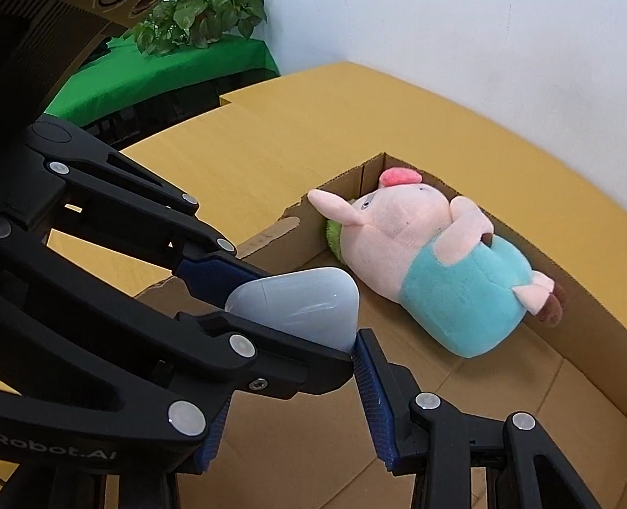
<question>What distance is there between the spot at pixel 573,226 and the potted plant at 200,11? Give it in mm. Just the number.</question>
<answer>1026</answer>
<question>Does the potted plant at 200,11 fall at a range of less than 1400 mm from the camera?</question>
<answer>yes</answer>
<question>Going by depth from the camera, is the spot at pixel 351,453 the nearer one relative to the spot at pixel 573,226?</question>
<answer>yes</answer>
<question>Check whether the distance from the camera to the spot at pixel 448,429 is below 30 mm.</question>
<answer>no</answer>
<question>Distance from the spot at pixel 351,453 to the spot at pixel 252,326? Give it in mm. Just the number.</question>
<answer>180</answer>
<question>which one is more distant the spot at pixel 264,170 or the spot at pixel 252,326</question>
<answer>spot at pixel 264,170</answer>
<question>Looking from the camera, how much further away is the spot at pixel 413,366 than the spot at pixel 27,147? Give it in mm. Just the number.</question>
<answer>183</answer>
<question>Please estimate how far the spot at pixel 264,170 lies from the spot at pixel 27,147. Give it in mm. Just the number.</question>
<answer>371</answer>
